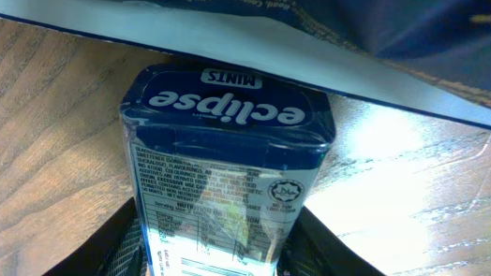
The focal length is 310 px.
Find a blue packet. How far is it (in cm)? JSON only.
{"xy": [230, 129], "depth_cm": 5.4}
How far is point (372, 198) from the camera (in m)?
0.087
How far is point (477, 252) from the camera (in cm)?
9.3
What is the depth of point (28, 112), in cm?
9.2
